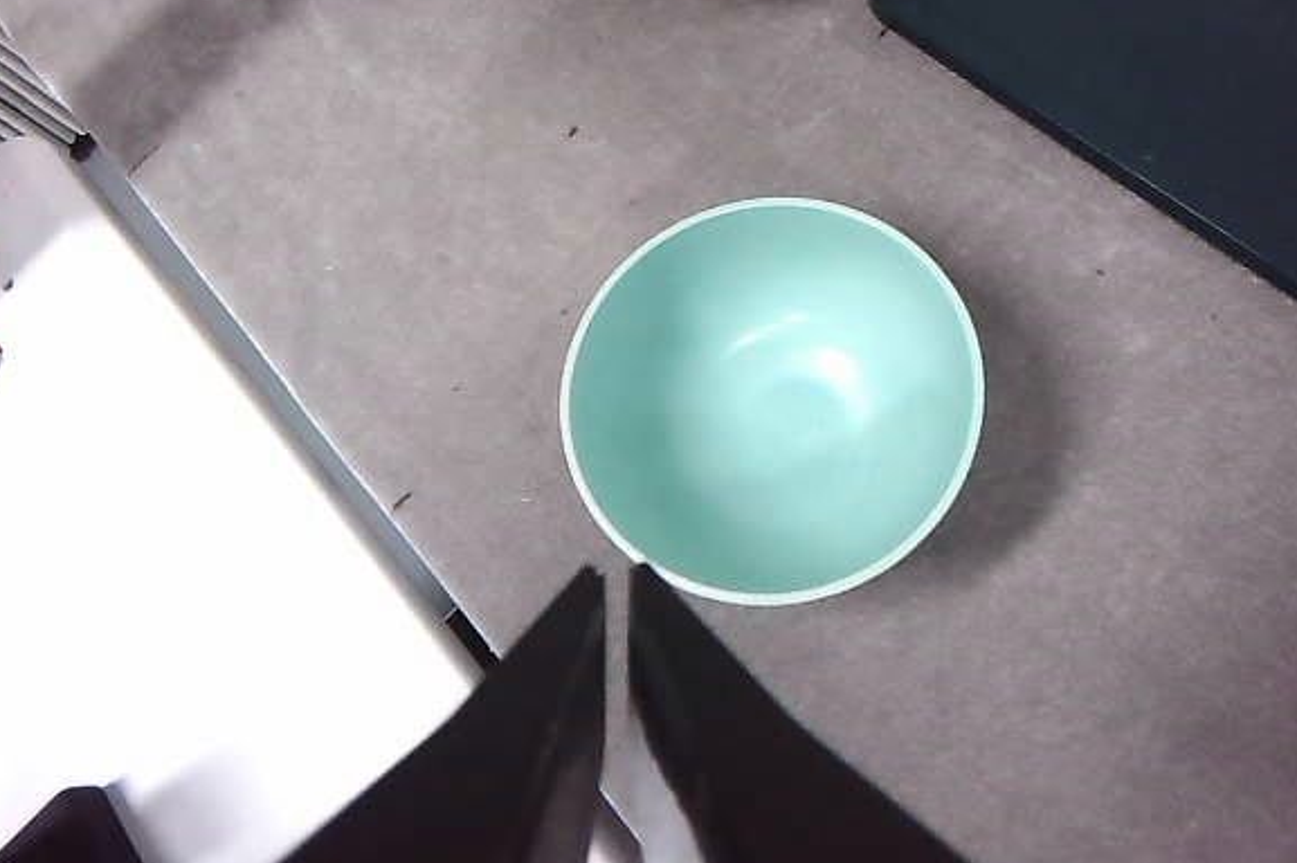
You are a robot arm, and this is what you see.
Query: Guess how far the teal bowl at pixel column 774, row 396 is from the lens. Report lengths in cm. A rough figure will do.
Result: 34 cm
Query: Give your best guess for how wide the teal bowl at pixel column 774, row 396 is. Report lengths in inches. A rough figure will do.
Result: 5 in
